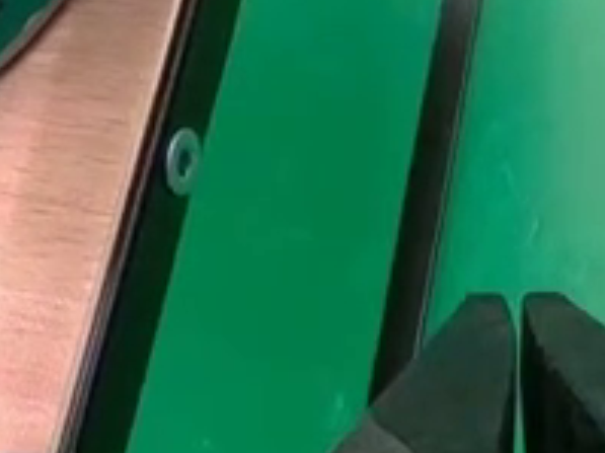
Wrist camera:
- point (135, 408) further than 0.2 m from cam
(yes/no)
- no
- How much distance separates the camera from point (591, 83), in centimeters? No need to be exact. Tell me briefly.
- Point (591, 83) appears at a camera distance of 24 cm.
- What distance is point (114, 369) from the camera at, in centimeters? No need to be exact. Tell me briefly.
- From the viewpoint of this photo, point (114, 369) is 10 cm away.
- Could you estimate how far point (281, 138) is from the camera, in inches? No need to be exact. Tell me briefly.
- In this image, the depth of point (281, 138) is roughly 10 in.
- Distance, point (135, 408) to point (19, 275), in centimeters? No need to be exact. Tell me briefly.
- In the real scene, point (135, 408) and point (19, 275) are separated by 2 cm, point to point.
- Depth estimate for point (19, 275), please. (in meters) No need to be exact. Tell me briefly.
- The range from the camera to point (19, 275) is 0.11 m.
